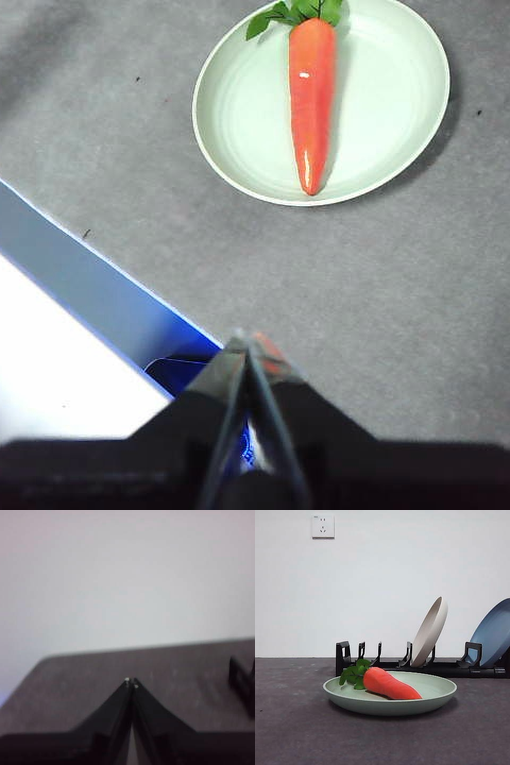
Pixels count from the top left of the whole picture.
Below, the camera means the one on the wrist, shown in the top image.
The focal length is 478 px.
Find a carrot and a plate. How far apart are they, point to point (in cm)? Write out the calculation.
Carrot: pixel (310, 101), depth ~ 36.3 cm
Plate: pixel (383, 105), depth ~ 38.0 cm
Gap across the image ~ 5.9 cm
Depth gap = 38.0 - 36.3 = 1.7 cm
Straight-line distance = sqrt(gap across the image**2 + depth gap**2) = sqrt(5.9**2 + 1.7**2) = 6.1 cm
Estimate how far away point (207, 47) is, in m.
0.449
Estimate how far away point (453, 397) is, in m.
0.305
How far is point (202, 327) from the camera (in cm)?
36.1
